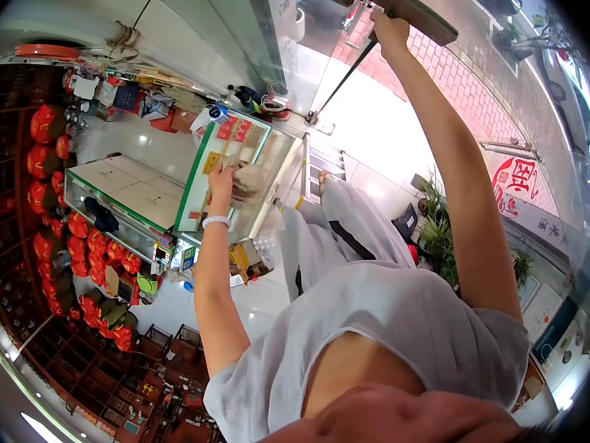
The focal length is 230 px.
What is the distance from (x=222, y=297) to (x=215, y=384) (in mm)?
166

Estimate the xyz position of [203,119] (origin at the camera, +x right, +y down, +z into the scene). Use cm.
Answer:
(-78.4, -89.7, 171.9)

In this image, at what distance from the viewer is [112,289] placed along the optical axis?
210.4 cm

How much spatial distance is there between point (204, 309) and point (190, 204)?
1.22 meters

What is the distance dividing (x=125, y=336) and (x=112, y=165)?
247.9 centimetres

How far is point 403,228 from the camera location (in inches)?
85.64

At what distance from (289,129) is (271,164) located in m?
0.57

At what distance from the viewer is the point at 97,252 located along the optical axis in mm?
2010

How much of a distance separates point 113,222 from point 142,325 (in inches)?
87.64

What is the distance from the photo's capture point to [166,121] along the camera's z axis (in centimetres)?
183.9

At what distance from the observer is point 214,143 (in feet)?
4.24

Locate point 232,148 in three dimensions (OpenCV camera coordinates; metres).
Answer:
(-0.403, -0.481, 1.396)

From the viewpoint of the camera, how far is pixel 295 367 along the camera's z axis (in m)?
0.21

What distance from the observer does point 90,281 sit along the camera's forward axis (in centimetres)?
204.7

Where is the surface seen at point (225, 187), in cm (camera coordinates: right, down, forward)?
(-15.3, -7.5, 47.8)

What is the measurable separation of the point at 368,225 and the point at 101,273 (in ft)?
10.76

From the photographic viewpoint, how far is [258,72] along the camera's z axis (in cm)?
141.5

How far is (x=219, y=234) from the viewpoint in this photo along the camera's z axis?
424 millimetres
